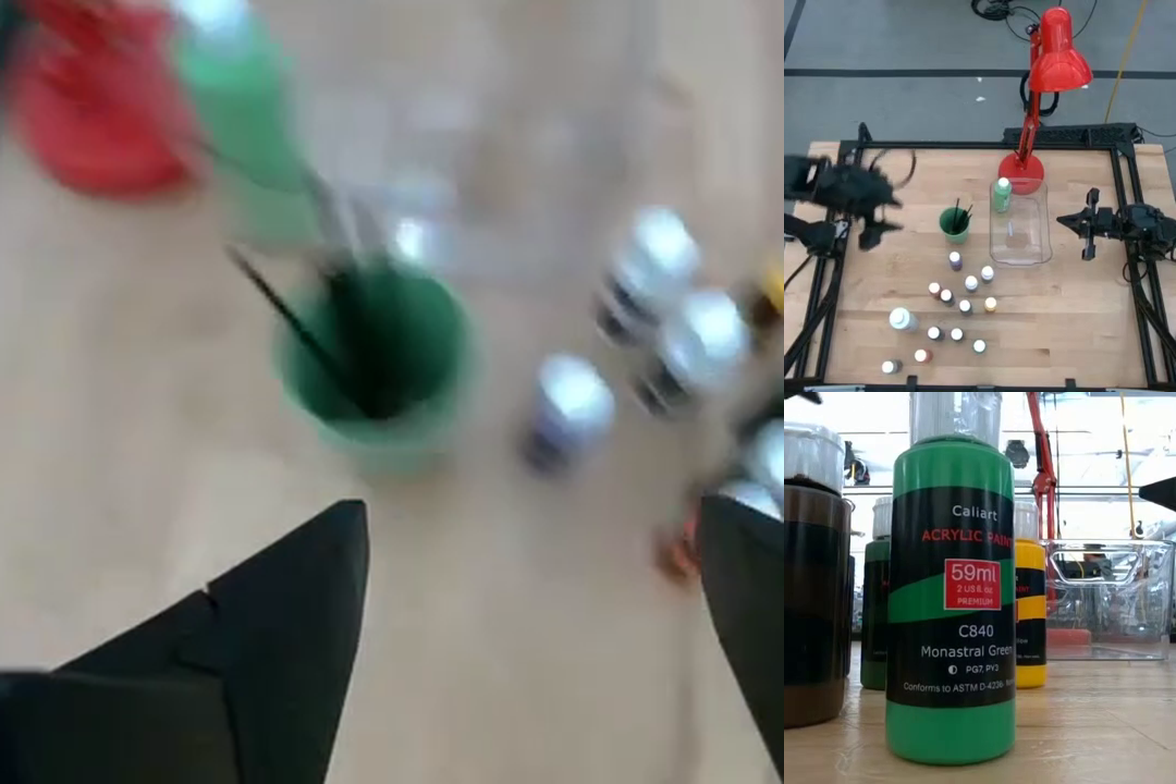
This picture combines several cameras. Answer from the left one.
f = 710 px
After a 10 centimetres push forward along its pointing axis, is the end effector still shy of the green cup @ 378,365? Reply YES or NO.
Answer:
YES
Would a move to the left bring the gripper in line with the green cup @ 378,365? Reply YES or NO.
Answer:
YES
